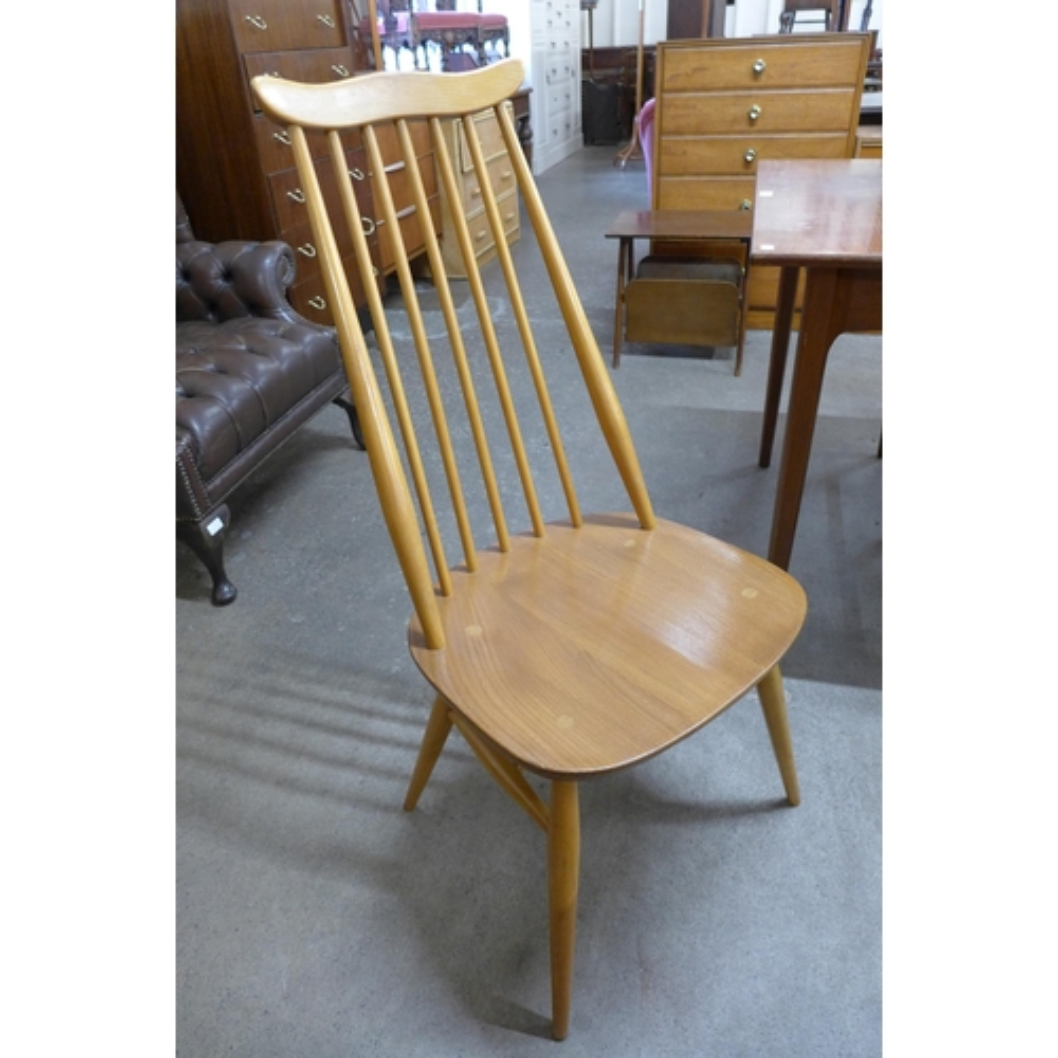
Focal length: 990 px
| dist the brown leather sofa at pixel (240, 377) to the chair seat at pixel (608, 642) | 1035 mm |
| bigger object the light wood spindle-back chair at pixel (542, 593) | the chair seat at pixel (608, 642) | the light wood spindle-back chair |
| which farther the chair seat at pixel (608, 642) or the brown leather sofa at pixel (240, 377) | the brown leather sofa |
